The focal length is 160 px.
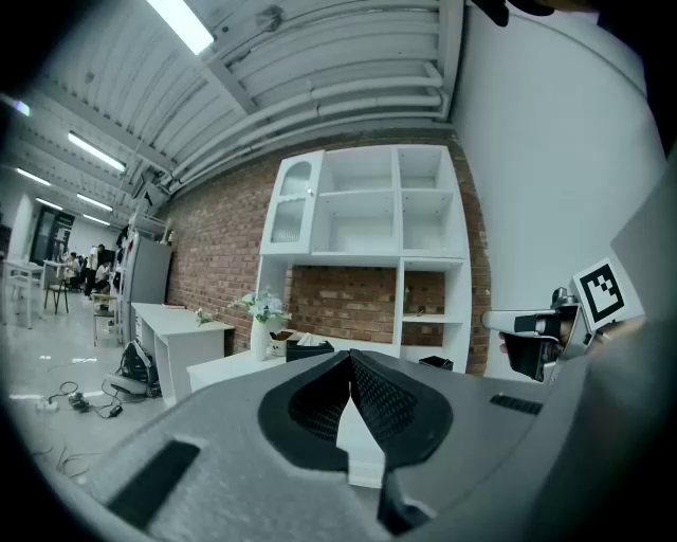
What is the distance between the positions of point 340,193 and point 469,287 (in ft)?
2.359

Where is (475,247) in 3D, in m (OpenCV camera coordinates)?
(0.832, -0.150, 0.825)

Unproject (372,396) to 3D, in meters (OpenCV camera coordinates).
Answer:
(0.017, 0.071, 0.076)

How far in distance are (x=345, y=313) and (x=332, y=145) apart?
1.418m

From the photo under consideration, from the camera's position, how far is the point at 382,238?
2.943 feet

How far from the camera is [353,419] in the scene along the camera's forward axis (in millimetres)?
328

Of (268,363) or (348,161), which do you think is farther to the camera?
(348,161)

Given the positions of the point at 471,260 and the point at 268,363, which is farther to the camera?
the point at 471,260

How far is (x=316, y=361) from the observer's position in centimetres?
9.1

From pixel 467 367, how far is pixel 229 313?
69.74 inches

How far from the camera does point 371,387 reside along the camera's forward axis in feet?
0.255

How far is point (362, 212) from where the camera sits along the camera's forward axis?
0.893 meters

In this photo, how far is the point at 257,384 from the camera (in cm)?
6.1

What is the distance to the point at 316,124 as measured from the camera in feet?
3.686

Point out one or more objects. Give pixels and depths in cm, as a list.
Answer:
- tissue box (307, 351): 57.8 cm

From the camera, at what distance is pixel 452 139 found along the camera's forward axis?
97.5 cm

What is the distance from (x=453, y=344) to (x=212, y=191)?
2733mm

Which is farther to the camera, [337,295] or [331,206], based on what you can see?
[337,295]
